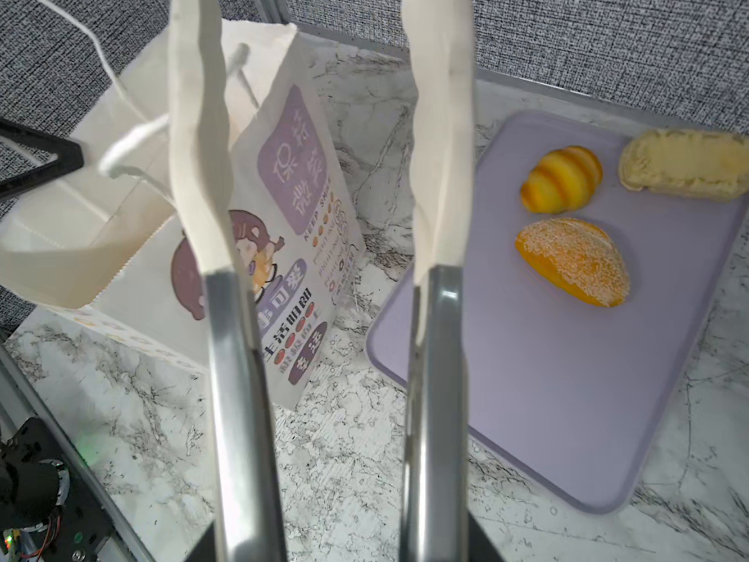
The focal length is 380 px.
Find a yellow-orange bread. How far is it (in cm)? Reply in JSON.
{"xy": [565, 248], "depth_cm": 37.0}
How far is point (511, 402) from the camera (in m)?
0.374
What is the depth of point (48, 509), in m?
0.427
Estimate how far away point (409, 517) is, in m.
0.066
